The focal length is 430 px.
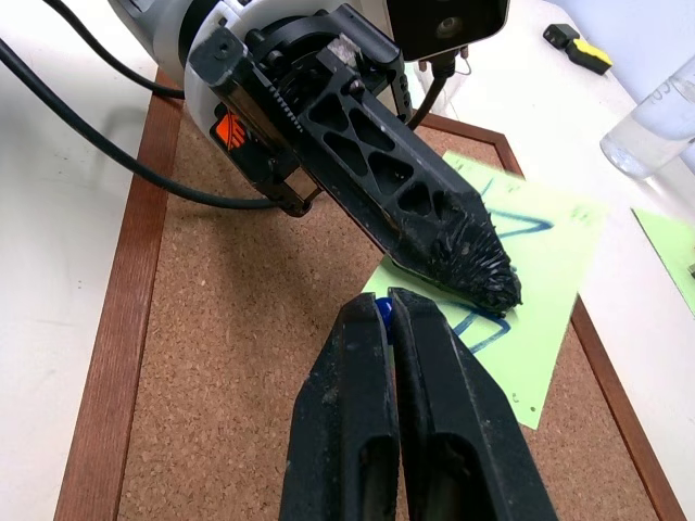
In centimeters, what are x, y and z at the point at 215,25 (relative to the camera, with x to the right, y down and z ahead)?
(-3.7, -7.0, 12.5)

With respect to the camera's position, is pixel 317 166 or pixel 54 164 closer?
pixel 317 166

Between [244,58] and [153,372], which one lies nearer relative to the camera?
[244,58]

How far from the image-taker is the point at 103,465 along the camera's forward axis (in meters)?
0.14

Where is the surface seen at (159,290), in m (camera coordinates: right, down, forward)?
(-0.080, 0.013, 0.186)

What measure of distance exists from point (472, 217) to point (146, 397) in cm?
13.5

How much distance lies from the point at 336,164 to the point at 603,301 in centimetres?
29.5

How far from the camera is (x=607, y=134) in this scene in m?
0.50

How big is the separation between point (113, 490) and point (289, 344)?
0.08m

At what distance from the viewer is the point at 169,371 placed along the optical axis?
16.9 cm

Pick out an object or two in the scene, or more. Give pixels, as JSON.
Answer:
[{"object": "dark blue pushpin", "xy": [383, 307]}]

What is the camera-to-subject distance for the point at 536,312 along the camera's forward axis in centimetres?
11.6

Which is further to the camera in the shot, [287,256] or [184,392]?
[287,256]

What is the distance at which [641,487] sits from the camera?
227 mm

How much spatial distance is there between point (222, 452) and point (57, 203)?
139mm

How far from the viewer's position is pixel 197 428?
6.36 inches

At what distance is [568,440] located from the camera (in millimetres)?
227

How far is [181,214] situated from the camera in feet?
0.70
